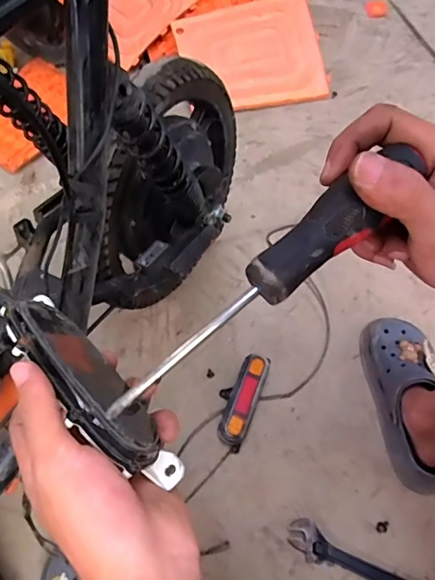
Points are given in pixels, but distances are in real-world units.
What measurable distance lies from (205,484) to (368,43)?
119.2 cm

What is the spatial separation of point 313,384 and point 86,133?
556 mm

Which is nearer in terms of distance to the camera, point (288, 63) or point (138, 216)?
point (138, 216)

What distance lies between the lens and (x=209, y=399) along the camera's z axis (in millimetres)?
774

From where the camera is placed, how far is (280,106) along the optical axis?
1.14 m

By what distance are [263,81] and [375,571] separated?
102.6 centimetres

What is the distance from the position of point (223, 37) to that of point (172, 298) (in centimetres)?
69.3

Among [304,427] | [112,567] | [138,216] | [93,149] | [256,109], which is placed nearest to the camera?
[112,567]

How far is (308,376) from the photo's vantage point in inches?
30.94

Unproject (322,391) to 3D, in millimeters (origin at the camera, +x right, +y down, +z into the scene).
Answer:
(173, 169, 774)

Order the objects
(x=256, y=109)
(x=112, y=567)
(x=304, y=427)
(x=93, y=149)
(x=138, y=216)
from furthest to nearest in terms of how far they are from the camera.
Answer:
1. (x=256, y=109)
2. (x=304, y=427)
3. (x=138, y=216)
4. (x=93, y=149)
5. (x=112, y=567)

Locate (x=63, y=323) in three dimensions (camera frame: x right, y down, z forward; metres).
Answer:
(-0.096, 0.021, 0.293)

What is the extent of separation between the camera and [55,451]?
21.9 centimetres

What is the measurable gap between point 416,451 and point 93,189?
1.886 feet

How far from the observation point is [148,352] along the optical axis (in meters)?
0.82

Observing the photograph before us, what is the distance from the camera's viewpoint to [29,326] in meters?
0.27

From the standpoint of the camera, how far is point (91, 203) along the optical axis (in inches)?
15.96

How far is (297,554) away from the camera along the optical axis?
651 mm

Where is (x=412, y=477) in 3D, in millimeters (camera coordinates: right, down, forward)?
(291, 280, 691)

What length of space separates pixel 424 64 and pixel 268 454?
105.8 centimetres

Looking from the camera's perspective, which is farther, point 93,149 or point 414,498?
point 414,498

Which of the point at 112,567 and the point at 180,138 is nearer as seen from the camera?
the point at 112,567

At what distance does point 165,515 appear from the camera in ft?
0.78
